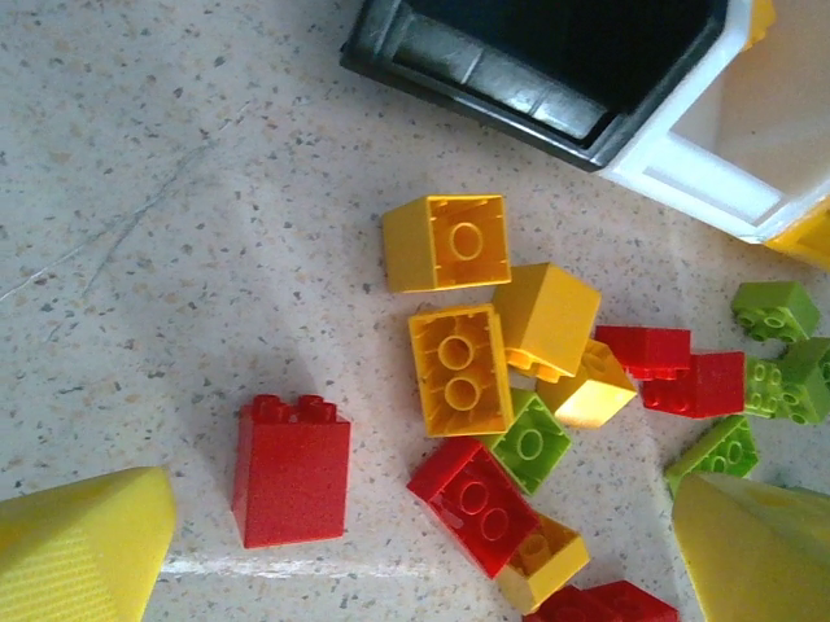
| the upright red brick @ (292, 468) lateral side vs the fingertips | Left. |
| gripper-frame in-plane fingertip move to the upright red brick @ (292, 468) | Left: 4 cm, then down: 4 cm. |
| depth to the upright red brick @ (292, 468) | 16 cm. |
